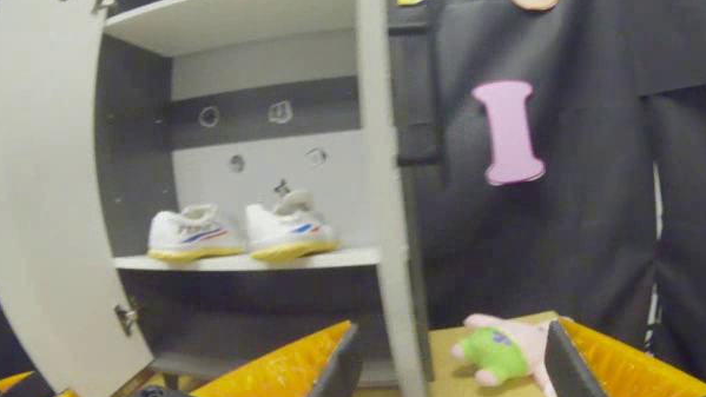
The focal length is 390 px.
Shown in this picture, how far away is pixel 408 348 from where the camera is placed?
8.49 inches

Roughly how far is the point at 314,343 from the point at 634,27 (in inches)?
46.07

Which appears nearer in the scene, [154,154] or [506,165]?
[154,154]

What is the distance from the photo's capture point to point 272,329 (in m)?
0.662

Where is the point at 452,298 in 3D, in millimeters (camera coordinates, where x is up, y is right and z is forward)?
(-323, 266, 1000)

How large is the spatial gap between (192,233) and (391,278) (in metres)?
0.379

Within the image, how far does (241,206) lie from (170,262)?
30.9cm

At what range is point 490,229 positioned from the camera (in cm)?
95.0

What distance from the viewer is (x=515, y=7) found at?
2.808 feet

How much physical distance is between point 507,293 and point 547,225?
251 mm

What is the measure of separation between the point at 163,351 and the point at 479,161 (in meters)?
0.882

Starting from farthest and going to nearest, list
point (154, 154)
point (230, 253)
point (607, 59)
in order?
point (607, 59) > point (154, 154) > point (230, 253)

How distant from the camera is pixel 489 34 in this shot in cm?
87.6

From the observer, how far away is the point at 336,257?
481mm

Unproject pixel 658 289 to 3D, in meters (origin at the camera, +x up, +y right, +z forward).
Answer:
(-0.346, 0.920, 0.856)

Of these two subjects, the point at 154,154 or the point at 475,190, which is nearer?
the point at 154,154

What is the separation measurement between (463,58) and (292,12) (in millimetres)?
507

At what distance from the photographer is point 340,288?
0.738 meters

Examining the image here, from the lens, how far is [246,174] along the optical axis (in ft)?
2.509

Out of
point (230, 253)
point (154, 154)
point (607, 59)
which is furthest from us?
point (607, 59)

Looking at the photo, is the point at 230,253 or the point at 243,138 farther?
the point at 243,138

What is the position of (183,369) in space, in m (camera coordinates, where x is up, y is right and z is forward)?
(-0.313, -0.300, 0.519)

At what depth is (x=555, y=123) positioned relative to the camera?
2.889 ft
